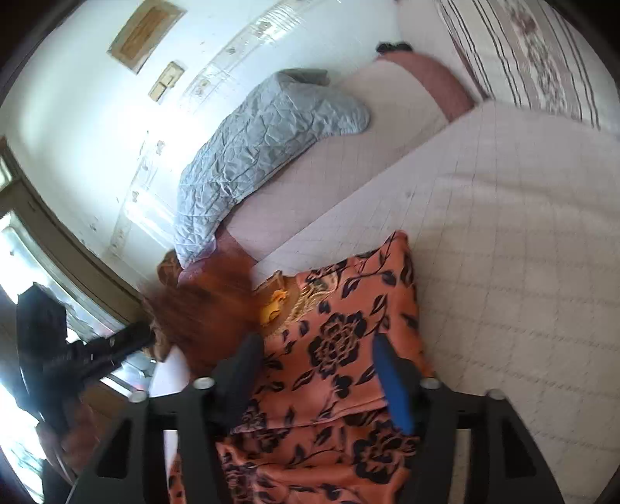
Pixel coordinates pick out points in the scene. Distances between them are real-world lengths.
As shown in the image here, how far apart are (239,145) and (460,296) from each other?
0.54 m

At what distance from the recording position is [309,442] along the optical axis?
184 millimetres

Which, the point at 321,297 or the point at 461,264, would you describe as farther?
the point at 321,297

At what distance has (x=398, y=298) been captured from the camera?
0.658 feet

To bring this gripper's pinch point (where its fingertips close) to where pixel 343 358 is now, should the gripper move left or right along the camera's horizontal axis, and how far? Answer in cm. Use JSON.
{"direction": "right", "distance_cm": 2.7}

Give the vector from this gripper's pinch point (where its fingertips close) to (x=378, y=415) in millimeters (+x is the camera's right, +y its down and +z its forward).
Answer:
(50, 77, 30)

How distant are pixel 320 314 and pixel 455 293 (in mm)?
162

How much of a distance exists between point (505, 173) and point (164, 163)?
1093 millimetres

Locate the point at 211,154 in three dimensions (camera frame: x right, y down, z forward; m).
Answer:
(-0.304, -0.349, 0.598)

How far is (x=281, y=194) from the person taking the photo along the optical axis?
1.822 ft

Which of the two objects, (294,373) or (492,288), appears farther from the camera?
(294,373)

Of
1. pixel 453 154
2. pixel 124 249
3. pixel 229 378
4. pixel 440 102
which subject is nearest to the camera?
pixel 229 378

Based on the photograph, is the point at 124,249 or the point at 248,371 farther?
the point at 124,249

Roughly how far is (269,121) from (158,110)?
25.57 inches

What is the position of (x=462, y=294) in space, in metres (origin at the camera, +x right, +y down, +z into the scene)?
(0.122, 0.018, 0.167)

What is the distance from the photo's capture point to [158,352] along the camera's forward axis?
2.361ft

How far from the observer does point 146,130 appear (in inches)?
26.98

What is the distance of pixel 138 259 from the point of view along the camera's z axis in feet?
3.63

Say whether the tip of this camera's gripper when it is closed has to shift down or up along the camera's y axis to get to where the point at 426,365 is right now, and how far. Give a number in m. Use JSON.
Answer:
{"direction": "down", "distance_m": 0.033}

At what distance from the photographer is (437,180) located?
0.29 m

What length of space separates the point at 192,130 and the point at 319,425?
3.224 feet

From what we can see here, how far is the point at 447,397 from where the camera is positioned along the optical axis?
0.07 m

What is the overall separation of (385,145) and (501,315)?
0.45 m

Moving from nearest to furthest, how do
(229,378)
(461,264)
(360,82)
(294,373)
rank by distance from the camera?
(229,378)
(461,264)
(294,373)
(360,82)

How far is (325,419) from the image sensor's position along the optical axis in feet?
0.60

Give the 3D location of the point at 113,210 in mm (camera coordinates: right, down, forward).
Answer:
(-1079, -332, 910)

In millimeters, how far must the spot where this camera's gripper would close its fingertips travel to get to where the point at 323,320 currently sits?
148
